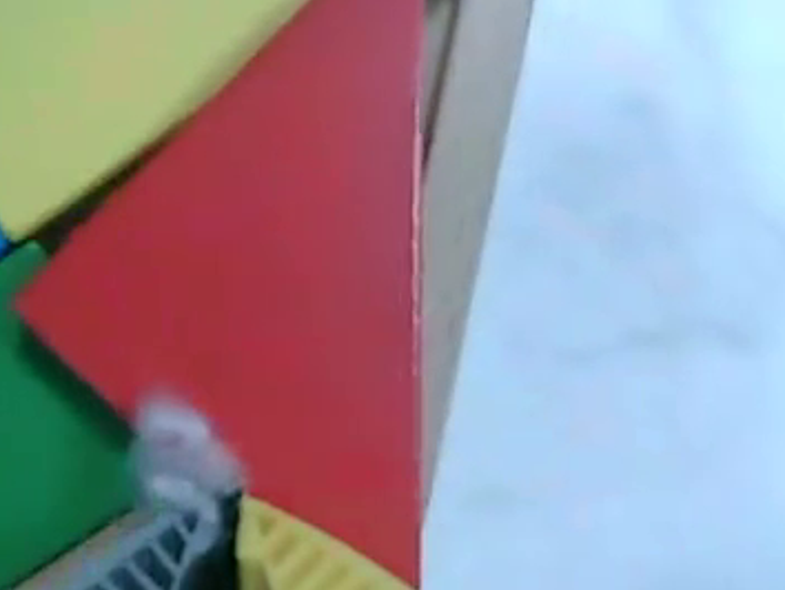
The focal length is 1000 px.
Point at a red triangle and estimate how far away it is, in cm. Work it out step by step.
Location: (276, 258)
Edges: (63, 243), (418, 245)
Size in pixels = √((418 - 63)² + (245 - 243)²) = 355 px
True size ≈ 4.2 cm
Depth = focal length · true size / size in pixels = 1000 · 4.2 / 355 = 11.8 cm
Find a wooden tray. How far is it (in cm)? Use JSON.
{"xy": [493, 105], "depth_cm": 12.8}
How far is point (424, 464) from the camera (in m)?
0.128
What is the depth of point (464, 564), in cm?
13.9
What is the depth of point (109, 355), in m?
0.118
